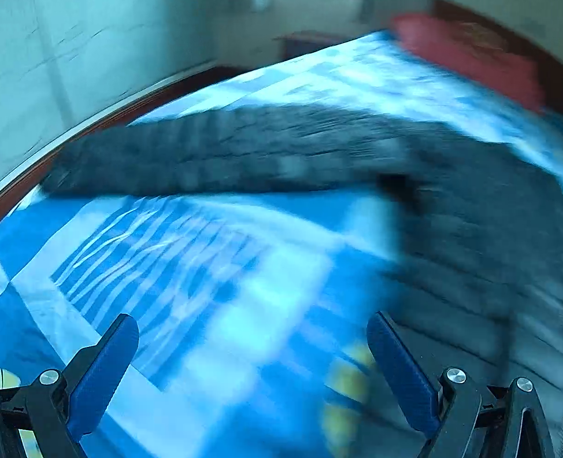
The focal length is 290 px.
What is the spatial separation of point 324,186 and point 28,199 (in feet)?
1.158

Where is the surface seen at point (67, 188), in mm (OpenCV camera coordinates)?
(-237, -49, 246)

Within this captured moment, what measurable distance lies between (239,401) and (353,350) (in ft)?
0.247

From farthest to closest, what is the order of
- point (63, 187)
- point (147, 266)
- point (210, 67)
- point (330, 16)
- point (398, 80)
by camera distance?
point (210, 67), point (330, 16), point (398, 80), point (63, 187), point (147, 266)

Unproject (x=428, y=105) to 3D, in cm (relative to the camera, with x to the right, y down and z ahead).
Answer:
(32.5, -26.7, 51.1)

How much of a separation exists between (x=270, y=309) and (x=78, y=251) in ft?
0.566

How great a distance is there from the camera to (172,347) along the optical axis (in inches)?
5.94

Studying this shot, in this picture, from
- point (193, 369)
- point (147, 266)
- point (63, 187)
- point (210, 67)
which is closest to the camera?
point (193, 369)

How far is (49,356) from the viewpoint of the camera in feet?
0.419

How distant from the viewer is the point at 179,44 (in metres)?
1.672

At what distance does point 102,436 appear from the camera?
0.101m

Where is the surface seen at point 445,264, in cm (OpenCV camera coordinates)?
(12.4, 2.5, 18.6)

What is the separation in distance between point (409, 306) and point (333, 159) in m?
0.170

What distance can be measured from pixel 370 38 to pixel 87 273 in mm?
1465

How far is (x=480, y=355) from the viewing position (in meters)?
0.129

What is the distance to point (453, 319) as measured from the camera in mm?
150

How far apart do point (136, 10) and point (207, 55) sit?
0.779 meters

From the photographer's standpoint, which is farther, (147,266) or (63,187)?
(63,187)

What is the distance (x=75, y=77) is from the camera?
3.711ft

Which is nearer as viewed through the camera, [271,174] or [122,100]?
[271,174]

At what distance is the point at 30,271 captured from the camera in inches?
6.87

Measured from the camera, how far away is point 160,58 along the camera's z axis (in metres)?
1.601

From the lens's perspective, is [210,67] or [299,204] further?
[210,67]
